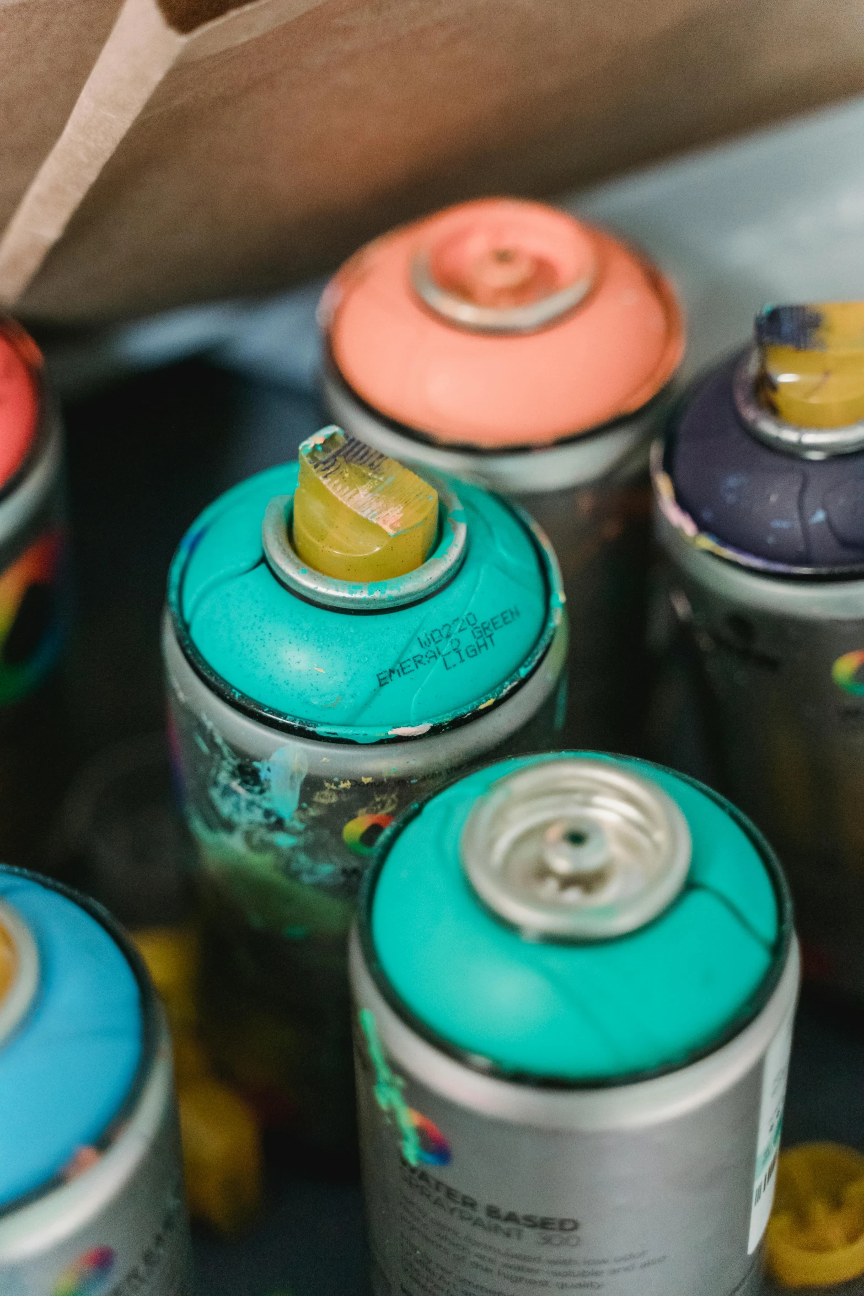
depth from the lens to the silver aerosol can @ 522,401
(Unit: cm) 39.6
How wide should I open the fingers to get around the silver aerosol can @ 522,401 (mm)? 57
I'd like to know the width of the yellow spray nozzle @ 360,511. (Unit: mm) 21
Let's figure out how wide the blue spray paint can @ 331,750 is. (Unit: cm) 5.9
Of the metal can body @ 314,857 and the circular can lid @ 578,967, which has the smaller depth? circular can lid
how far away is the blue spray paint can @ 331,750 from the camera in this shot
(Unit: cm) 34.0
